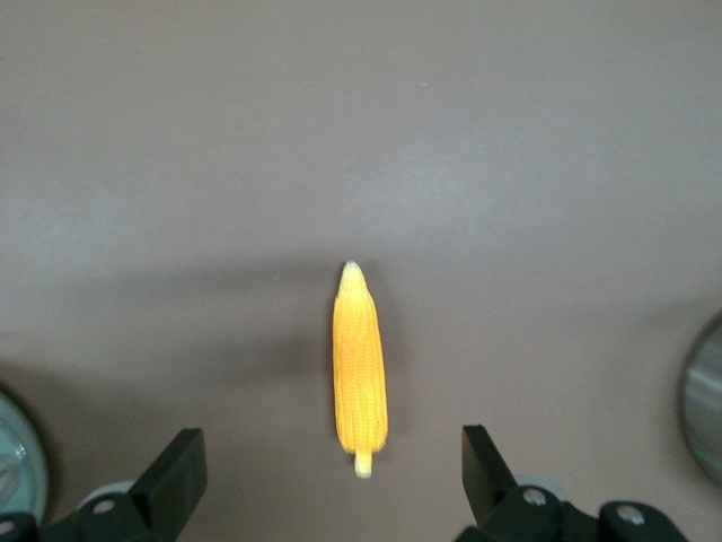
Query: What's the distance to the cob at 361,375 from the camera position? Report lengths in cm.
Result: Roughly 39.1 centimeters.
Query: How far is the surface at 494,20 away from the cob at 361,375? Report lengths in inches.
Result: Around 13.7 inches, point to point.
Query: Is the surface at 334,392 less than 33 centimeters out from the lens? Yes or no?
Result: No.
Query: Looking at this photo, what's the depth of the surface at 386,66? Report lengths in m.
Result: Looks like 0.409 meters.
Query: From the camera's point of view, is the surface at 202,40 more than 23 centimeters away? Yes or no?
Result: Yes.
